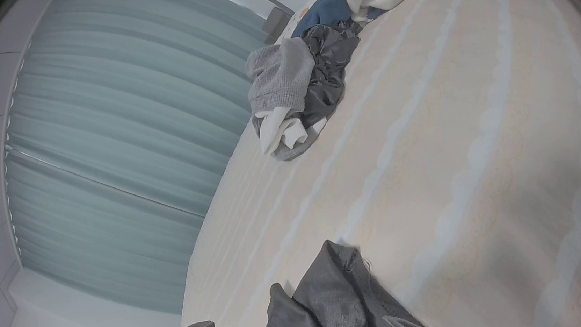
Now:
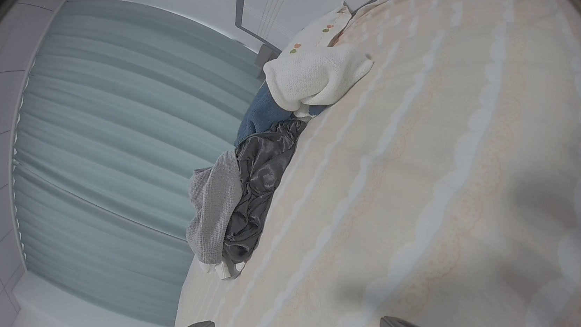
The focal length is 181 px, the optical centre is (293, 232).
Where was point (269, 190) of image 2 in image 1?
[341, 64]
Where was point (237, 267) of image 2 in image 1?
[316, 125]
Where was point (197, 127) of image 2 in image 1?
[205, 91]
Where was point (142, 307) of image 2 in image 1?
[147, 294]
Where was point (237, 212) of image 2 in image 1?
[317, 69]
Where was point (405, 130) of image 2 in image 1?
out of view
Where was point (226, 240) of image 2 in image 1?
[311, 87]
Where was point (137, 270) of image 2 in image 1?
[140, 251]
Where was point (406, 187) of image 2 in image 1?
out of view
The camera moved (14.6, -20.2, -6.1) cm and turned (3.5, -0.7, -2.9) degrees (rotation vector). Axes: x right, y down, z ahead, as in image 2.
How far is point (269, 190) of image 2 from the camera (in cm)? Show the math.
In image 1: (341, 64)
Lens distortion: too large to triangulate
Depth by eye ≈ 32.2 cm
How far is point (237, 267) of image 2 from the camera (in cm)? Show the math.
In image 1: (316, 125)
Lens distortion: too large to triangulate
Depth by eye ≈ 31.7 cm
